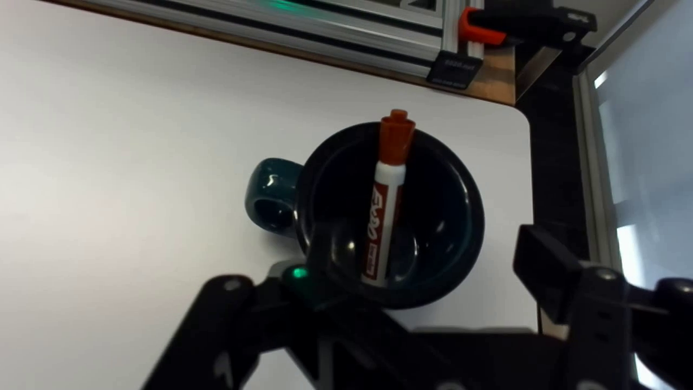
Depth reading at the marker? Measure in millimetres.
Answer: 229 mm
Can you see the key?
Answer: no
